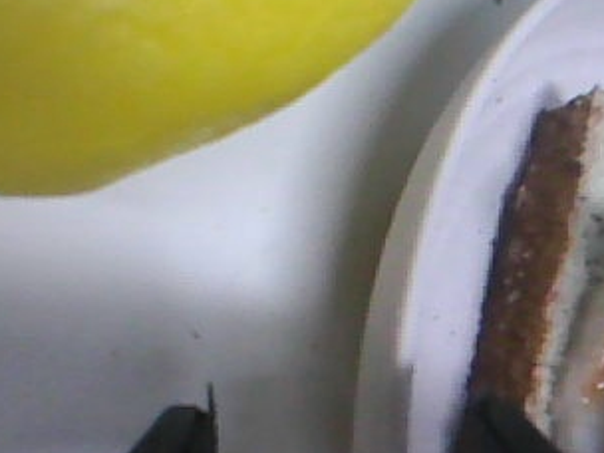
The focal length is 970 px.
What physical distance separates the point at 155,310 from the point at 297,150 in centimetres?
4.1

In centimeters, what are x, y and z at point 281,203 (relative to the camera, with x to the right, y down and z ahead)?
(-0.4, -0.4, 16.9)

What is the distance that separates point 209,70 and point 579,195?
0.109 m

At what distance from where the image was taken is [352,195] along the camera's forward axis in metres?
0.181

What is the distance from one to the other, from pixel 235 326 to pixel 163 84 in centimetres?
7.4

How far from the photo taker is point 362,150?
0.185m

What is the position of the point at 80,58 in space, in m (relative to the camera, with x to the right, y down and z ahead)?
(-0.020, -0.015, 0.088)

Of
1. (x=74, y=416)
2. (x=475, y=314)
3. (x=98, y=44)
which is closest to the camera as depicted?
(x=98, y=44)

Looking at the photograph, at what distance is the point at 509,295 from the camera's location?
0.182m

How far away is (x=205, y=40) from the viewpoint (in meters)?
0.090

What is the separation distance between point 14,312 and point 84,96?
5.4 centimetres

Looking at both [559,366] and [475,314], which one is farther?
[475,314]

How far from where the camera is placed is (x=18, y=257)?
0.450 feet

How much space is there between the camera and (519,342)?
174 millimetres

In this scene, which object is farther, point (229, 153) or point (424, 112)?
point (424, 112)

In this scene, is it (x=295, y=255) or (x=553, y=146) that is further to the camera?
(x=553, y=146)

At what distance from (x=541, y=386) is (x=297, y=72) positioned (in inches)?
3.63

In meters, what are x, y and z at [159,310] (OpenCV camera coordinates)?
(-0.022, 0.013, 0.151)

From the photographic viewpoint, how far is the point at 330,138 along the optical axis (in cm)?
17.9

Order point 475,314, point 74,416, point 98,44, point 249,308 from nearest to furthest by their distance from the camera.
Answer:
point 98,44
point 74,416
point 249,308
point 475,314

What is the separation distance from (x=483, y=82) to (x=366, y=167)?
34 mm

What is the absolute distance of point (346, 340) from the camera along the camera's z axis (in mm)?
176

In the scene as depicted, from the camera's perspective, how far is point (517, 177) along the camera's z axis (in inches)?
7.83
